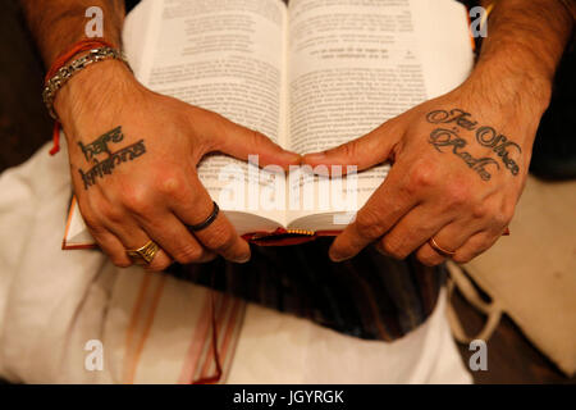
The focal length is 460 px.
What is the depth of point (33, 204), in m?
0.41
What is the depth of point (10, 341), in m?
0.36
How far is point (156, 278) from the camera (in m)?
0.41
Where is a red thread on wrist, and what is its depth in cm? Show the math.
Pixel: (60, 64)
Opposite edges: (50, 154), (85, 39)
Apparent size = √((85 - 50)² + (154 - 39)²) = 120 px
Real size ≈ 7.8 cm
Distance = focal length · real size / apparent size = 460 · 7.8 / 120 = 29.9 cm
